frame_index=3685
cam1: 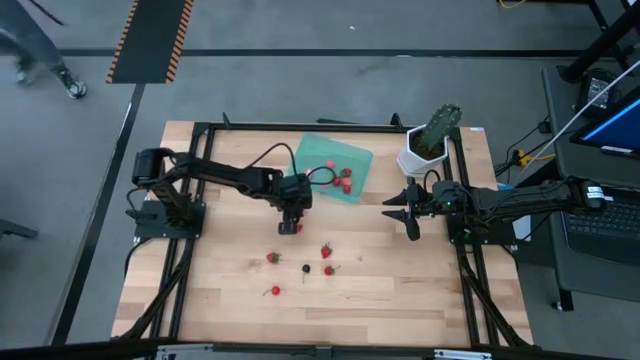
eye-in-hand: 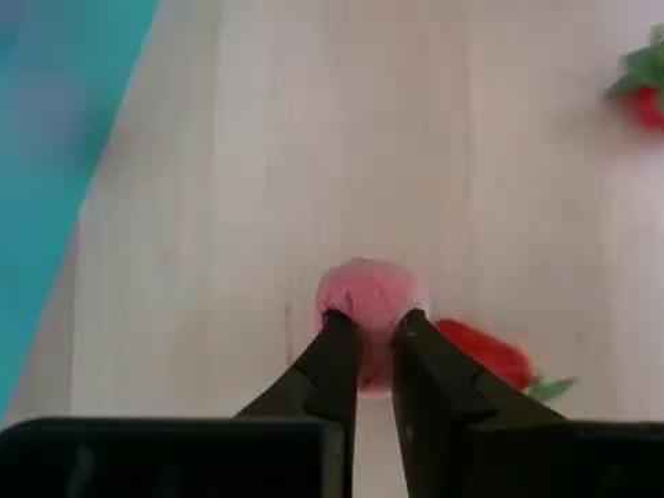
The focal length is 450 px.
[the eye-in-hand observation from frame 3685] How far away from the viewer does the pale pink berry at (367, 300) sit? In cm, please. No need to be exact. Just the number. 10
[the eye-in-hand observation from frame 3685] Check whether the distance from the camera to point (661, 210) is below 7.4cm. No
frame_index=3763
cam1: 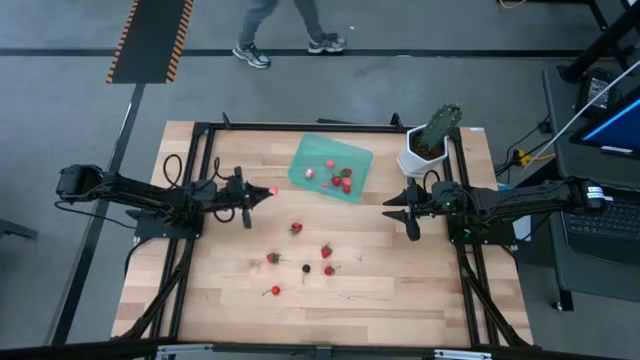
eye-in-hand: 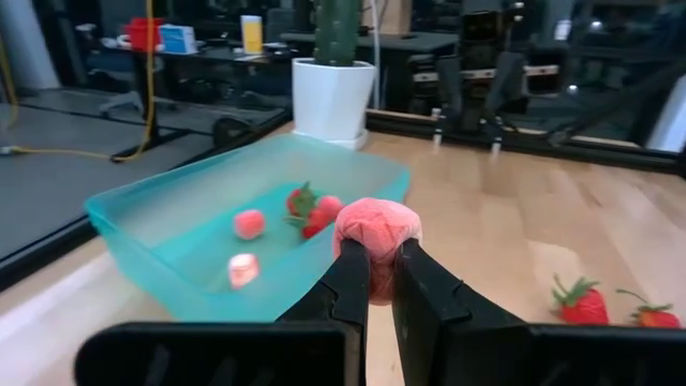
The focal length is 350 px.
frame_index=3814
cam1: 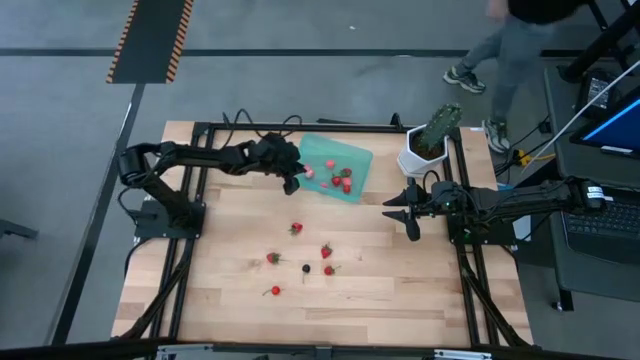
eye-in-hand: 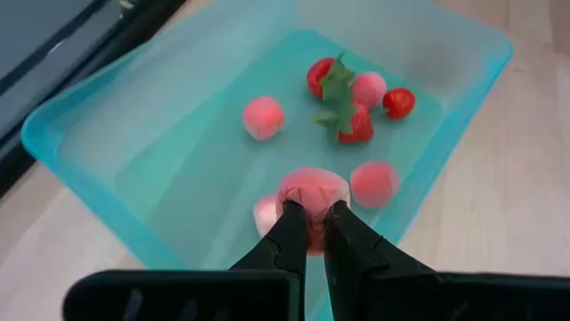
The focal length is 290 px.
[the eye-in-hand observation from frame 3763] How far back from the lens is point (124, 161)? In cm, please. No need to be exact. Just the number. 254
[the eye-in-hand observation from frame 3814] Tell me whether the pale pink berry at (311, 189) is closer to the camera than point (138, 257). Yes
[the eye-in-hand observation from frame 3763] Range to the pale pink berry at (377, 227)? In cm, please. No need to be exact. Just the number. 10
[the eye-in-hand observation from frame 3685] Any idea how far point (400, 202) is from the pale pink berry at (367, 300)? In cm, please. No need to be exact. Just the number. 7
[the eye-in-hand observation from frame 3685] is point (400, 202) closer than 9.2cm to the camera No
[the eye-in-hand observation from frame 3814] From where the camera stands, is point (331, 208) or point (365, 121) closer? point (331, 208)
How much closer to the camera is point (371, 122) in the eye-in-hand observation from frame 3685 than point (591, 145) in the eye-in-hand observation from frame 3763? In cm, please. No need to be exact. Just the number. 47
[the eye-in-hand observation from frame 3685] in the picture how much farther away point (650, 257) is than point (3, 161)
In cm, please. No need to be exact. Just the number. 5
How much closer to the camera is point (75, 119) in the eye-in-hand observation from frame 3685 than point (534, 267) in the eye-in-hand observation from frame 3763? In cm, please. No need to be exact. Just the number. 21
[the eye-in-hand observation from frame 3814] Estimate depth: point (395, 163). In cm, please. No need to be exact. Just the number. 23
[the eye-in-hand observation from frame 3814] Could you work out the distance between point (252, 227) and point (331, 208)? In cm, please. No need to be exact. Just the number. 11
